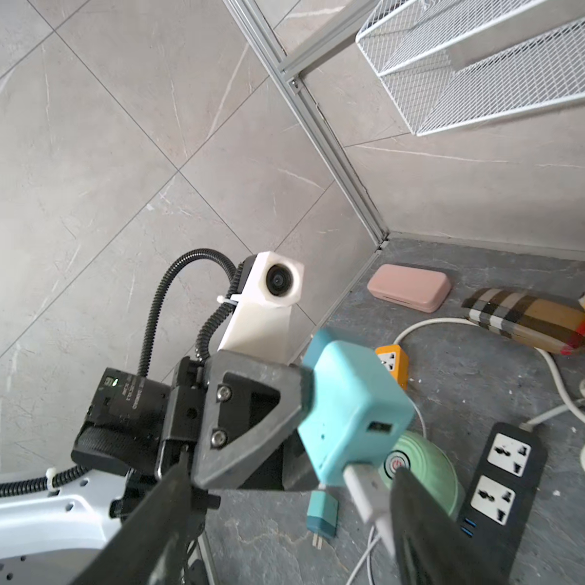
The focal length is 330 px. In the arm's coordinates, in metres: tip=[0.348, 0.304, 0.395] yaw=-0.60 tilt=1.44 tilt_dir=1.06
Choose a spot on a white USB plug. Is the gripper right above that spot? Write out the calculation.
White USB plug: at (366, 488)
Spot straight below the gripper: below the image
Error right in the image: about 0.009 m
Error up in the image: about 0.006 m
Image right, in the arm's axes = (cos(yaw), sin(yaw)) = (cos(-0.60), sin(-0.60)) = (0.825, -0.565)
Image up, in the arm's axes = (-sin(yaw), cos(yaw)) = (0.565, 0.825)
Move = error right * image right + error up * image up = 0.009 * (0.825, -0.565) + 0.006 * (0.565, 0.825) = (0.011, 0.000) m
New position = tip + move = (0.348, 0.304) + (0.011, 0.000) = (0.359, 0.304) m
Length of the move = sqrt(0.011^2 + 0.000^2) = 0.011 m
Lined up (within 0.02 m)? 0.011 < 0.02, so yes
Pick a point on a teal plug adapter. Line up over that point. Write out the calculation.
Teal plug adapter: at (354, 409)
Spot straight below the gripper: below the image
Error right in the image: about 0.018 m
Error up in the image: about 0.020 m
Image right, in the arm's axes = (cos(yaw), sin(yaw)) = (cos(-0.60), sin(-0.60)) = (0.825, -0.565)
Image up, in the arm's axes = (-sin(yaw), cos(yaw)) = (0.565, 0.825)
Move = error right * image right + error up * image up = 0.018 * (0.825, -0.565) + 0.020 * (0.565, 0.825) = (0.026, 0.006) m
New position = tip + move = (0.348, 0.304) + (0.026, 0.006) = (0.374, 0.310) m
Length of the move = sqrt(0.026^2 + 0.006^2) = 0.027 m
Lined up already (within 0.02 m)? 0.027 >= 0.02, so no
